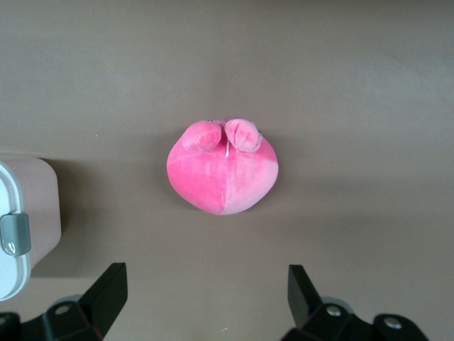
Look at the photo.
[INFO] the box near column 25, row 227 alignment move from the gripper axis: 30 cm to the left / 6 cm down
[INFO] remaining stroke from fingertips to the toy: 25 cm
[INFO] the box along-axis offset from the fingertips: 25 cm
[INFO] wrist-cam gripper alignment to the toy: 1 cm to the right / 4 cm up
